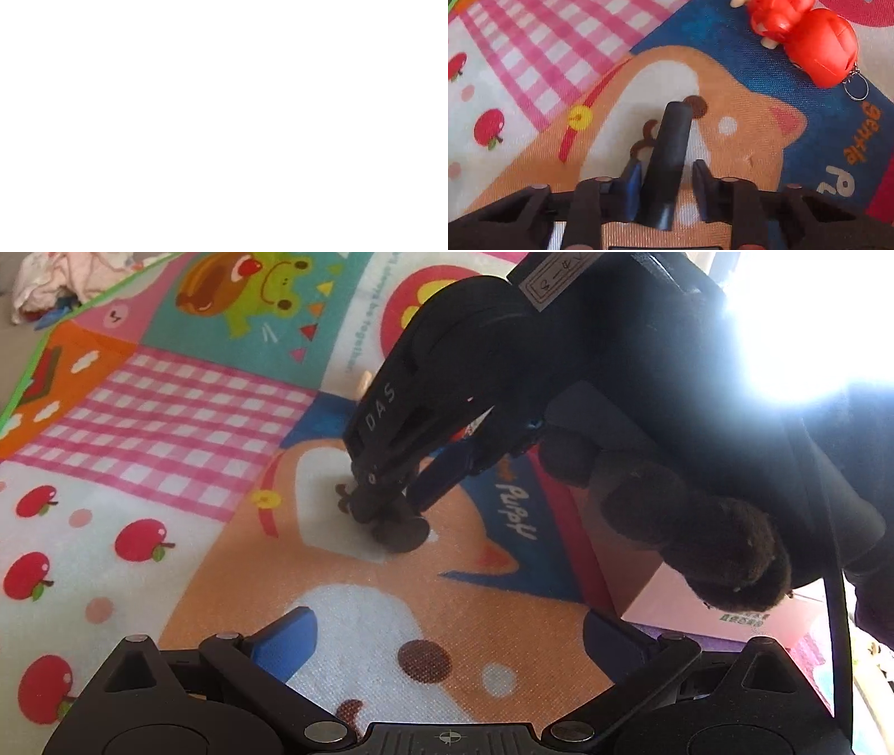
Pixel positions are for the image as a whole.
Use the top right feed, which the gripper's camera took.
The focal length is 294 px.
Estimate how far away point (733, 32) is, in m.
0.213
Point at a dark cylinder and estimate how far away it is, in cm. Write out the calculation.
Pixel: (669, 141)
Opposite edges: (649, 161), (683, 168)
Size in pixels = sqrt((683 - 649)^2 + (168 - 161)^2) = 35 px
Real size: about 1.7 cm
Depth = focal length * real size / size in pixels = 294 * 1.7 / 35 = 14.3 cm
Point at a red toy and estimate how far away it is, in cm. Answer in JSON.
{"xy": [802, 32], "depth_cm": 16.7}
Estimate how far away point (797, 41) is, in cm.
17.0
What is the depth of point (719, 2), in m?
0.225
